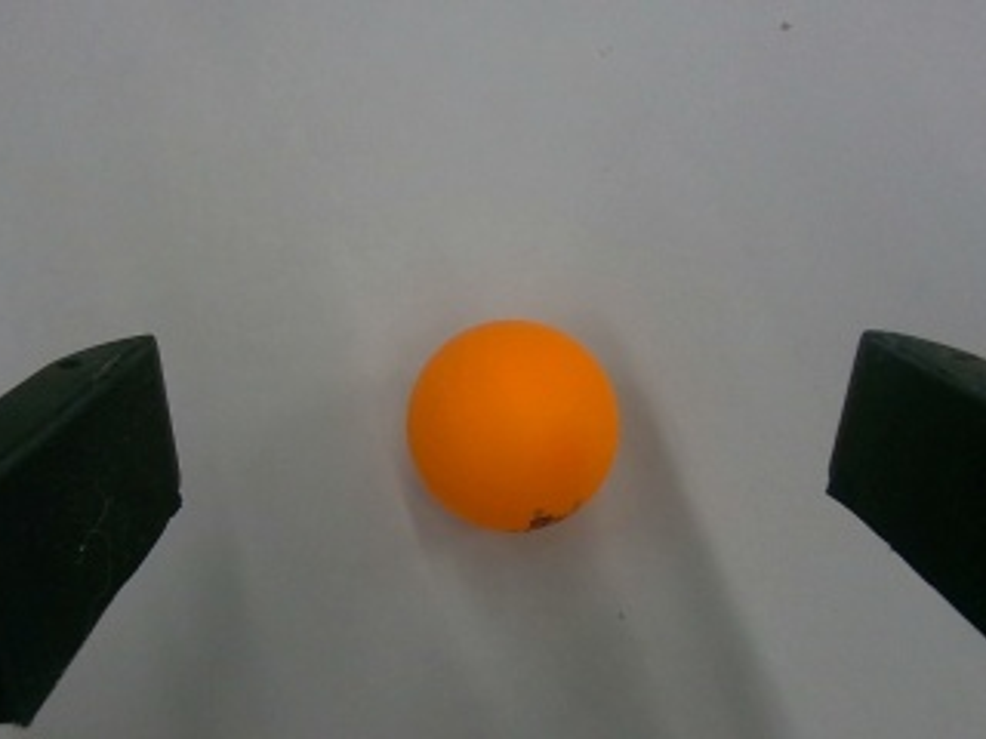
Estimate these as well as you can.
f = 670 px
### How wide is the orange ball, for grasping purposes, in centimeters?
That'd be about 3.8 cm.

